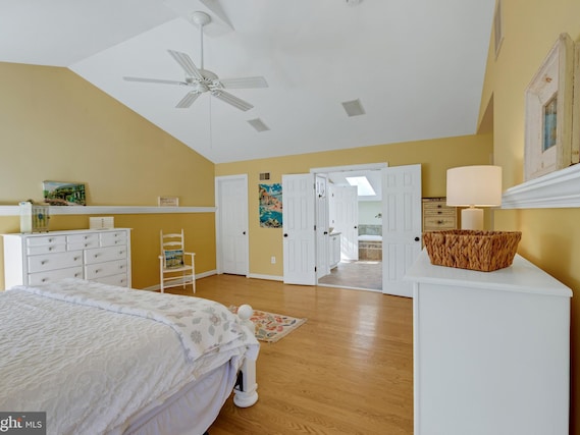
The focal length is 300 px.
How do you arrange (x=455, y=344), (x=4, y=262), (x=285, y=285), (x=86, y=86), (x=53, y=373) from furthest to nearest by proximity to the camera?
1. (x=285, y=285)
2. (x=86, y=86)
3. (x=4, y=262)
4. (x=53, y=373)
5. (x=455, y=344)

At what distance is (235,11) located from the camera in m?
2.59

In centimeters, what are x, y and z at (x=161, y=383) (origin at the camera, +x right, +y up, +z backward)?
(-60, -77, -140)

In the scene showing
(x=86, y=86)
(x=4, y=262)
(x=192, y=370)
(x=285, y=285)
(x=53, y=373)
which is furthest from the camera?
(x=285, y=285)

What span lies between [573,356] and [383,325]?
2.64 meters

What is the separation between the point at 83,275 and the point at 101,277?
220mm

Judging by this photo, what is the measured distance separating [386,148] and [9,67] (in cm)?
487

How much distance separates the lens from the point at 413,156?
14.6 feet

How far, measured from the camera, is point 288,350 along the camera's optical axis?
2796mm

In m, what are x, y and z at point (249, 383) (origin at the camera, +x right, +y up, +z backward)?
(-0.28, -1.17, -2.09)

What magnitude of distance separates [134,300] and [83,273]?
7.54 feet

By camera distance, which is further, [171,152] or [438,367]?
[171,152]

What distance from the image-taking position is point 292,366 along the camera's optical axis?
2.53m

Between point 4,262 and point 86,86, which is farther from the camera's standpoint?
point 86,86

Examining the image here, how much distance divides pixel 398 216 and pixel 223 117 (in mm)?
3049

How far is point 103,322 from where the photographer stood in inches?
63.6

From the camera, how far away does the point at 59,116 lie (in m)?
3.88

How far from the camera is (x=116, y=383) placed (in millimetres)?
1238

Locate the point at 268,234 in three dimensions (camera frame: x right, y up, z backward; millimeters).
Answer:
(-403, -332, -5693)

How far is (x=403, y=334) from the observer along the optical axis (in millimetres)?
3065

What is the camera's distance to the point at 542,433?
77 centimetres

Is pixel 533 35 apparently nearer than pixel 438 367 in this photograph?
No

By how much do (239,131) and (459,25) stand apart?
10.9ft
